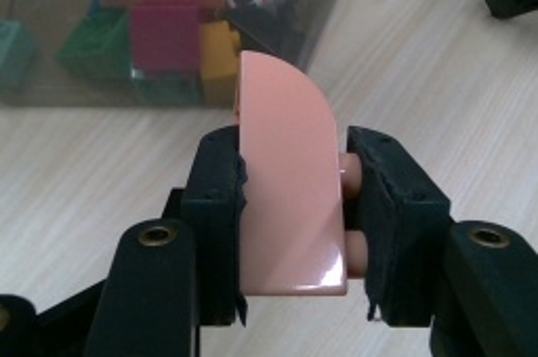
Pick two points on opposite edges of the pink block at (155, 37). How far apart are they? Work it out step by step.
True size ≈ 2.8 cm
Edge pixels: (131, 37), (198, 37)
Apparent size = 198 - 131 = 67 px
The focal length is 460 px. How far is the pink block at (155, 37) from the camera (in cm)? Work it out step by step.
Distance from the camera = focal length · true size / apparent size = 460 · 2.8 / 67 = 19.2 cm
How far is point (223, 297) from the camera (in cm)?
7.9
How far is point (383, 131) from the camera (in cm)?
25.8
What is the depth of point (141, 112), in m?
0.258
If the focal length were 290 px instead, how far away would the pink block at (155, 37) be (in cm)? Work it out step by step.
Distance from the camera = focal length · true size / apparent size = 290 · 2.8 / 67 = 12.1 cm
